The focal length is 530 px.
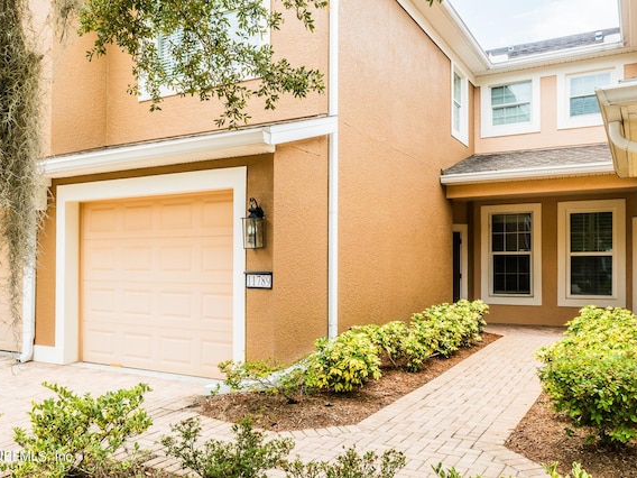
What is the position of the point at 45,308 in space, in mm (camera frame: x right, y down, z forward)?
(-4033, 1018, 7720)

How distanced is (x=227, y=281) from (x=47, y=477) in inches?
150

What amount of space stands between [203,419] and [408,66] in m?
7.00

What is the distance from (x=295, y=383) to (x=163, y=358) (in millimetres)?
2349

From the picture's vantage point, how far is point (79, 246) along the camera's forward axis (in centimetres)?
780

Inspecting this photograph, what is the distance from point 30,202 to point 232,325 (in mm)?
3897

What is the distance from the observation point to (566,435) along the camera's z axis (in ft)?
14.6

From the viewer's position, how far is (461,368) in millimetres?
7518

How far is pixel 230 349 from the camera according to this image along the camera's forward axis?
6517mm

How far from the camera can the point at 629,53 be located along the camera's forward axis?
1139 centimetres

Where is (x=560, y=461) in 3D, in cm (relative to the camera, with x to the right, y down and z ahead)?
(180, 166, 398)

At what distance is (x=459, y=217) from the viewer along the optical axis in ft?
41.1

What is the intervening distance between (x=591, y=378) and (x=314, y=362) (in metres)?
2.78

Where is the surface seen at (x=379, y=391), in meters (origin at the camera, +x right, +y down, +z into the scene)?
(0.71, 1.77, 6.18)

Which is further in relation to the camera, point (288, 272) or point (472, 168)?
point (472, 168)

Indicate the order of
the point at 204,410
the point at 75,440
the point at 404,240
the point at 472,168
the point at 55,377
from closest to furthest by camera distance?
the point at 75,440 < the point at 204,410 < the point at 55,377 < the point at 404,240 < the point at 472,168

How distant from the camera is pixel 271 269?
602cm

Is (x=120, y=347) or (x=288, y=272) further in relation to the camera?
(x=120, y=347)

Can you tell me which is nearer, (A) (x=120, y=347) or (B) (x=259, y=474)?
(B) (x=259, y=474)

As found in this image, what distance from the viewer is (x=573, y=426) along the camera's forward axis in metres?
4.09

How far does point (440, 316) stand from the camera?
28.2 feet

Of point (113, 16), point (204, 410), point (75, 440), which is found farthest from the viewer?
point (204, 410)

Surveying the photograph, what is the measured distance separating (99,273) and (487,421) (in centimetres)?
559
